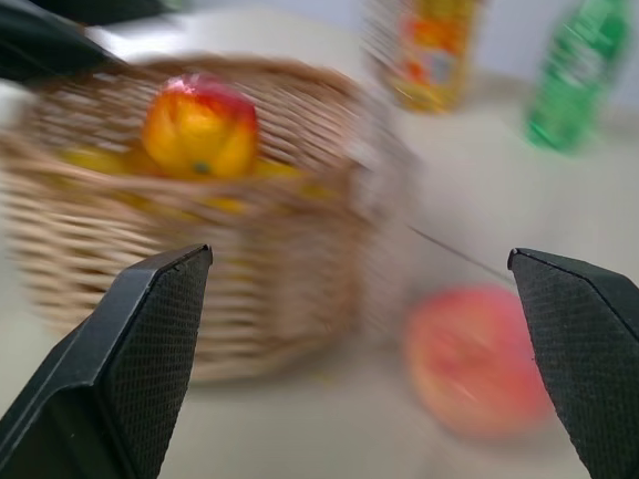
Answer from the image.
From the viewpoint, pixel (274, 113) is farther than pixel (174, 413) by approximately 23.0 cm.
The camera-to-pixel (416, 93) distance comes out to 47.0 cm.
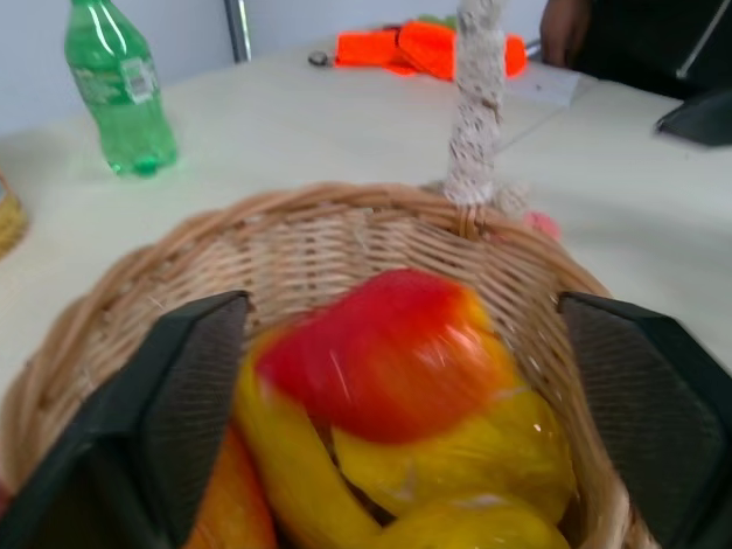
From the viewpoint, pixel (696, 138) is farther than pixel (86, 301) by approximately 3.8 cm.
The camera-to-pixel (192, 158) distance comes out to 43.6 cm.
